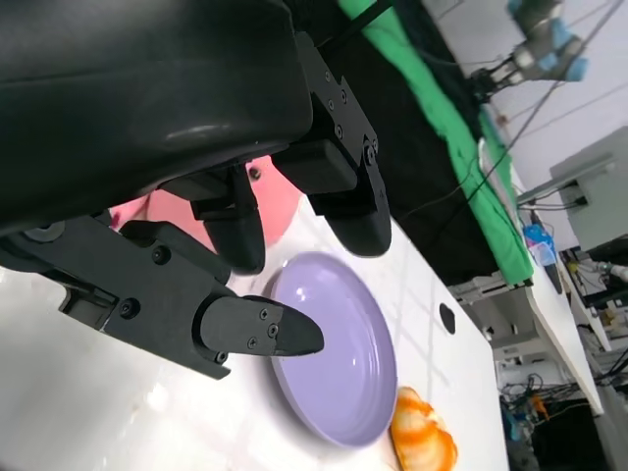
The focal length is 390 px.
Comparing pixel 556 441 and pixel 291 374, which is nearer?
pixel 291 374

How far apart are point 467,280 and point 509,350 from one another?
489mm

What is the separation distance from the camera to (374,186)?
0.141 meters

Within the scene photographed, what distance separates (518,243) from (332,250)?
0.724 meters

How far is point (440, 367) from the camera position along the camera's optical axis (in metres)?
0.621

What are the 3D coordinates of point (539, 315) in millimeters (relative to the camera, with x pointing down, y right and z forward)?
(239, 656, 1154)

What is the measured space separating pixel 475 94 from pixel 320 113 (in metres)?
1.386

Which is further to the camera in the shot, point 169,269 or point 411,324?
point 411,324

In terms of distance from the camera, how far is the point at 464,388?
2.163 ft

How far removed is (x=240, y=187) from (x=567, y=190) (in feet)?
5.756

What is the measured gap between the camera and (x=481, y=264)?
1079 mm

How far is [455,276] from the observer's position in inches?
44.07

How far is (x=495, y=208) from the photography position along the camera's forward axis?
0.993 m

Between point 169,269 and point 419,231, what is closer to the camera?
point 169,269

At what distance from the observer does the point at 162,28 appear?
2.40 inches

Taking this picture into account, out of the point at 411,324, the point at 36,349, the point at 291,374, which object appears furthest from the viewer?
the point at 411,324

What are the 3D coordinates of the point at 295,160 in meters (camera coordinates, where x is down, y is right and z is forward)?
(-0.024, -0.007, 0.123)

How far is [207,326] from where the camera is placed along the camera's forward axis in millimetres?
95

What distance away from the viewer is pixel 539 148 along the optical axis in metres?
2.065

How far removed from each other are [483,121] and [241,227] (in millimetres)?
1462

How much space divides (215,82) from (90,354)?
23.3 centimetres

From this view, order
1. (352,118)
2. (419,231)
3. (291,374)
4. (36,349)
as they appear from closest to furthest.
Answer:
(352,118)
(36,349)
(291,374)
(419,231)

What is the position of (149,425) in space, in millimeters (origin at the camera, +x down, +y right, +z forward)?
(124, -111, 251)
